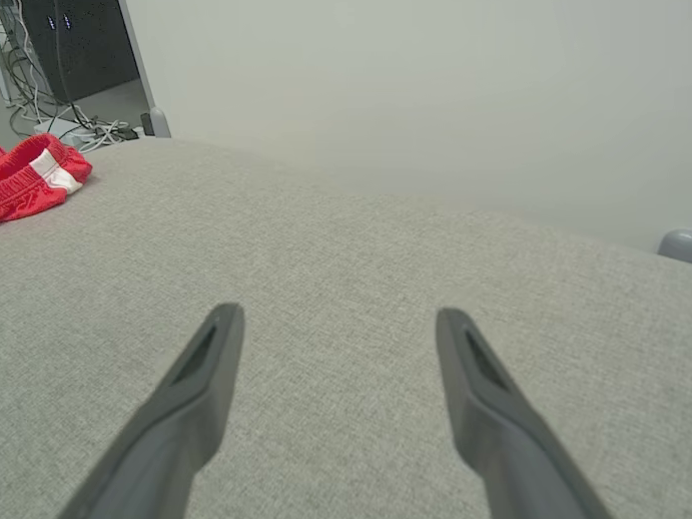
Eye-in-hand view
> Would the point at (12, 81) be farther from the viewpoint than the point at (473, 68)? True or false?
True
> How far away does the point at (635, 443) sit from the point where this was shot (mm)? No need to be exact.
Approximately 190 millimetres
> Depth order question: does the point at (15, 97) come after the point at (389, 250) going away from the camera? True or false?
True
> distance the point at (389, 250) and the point at (12, 81)
(in mm) No need to be exact.
Approximately 2330 millimetres
